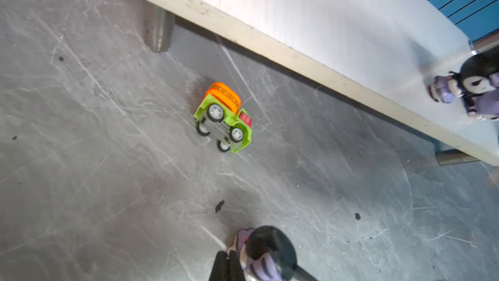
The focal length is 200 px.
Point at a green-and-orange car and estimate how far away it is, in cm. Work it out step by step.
Location: (225, 121)
Edges: (202, 101), (251, 140)
Span in pixels = √((251 - 202)² + (140 - 101)²) = 63 px
Actual span ≈ 4.6 cm
Distance = focal length × actual span / span in pixels = 200 × 4.6 / 63 = 14.6 cm
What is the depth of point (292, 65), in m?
0.149
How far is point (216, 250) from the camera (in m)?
0.151
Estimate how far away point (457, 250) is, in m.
0.287
